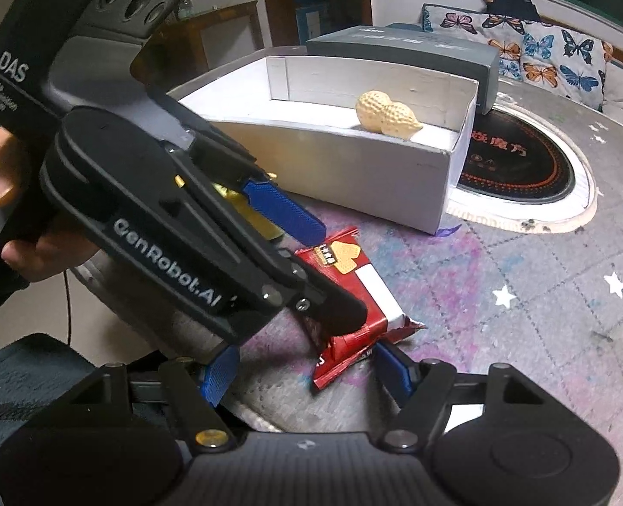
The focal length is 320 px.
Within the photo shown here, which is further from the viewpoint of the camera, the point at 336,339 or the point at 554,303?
the point at 554,303

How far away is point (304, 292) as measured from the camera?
0.368 ft

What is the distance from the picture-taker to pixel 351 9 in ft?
10.481

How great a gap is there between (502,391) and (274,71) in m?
0.433

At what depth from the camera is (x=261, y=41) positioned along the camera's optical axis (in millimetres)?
2300

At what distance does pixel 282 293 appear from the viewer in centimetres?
10.2

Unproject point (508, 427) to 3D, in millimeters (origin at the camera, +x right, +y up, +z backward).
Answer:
(40, -35, -49)

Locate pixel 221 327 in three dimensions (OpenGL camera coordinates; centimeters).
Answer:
(-2.6, -2.1, -8.8)

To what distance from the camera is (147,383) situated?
3.30 inches

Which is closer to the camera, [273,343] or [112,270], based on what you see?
[273,343]

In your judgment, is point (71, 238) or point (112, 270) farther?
point (112, 270)

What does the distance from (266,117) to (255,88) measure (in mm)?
48

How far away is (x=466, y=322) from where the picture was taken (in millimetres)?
172

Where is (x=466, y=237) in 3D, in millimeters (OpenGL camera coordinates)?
(113, 12, -217)

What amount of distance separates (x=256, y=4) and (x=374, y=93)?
2608 mm

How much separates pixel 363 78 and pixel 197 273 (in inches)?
13.54

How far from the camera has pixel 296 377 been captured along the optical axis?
6.45 inches

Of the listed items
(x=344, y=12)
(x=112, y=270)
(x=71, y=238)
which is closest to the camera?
(x=71, y=238)

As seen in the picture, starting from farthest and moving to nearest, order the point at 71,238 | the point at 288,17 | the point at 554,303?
the point at 288,17
the point at 554,303
the point at 71,238

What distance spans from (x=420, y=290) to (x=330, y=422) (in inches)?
3.79

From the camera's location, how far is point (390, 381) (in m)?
0.117

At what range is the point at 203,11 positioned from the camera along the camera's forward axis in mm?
1950

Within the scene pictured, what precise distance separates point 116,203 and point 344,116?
0.336 meters
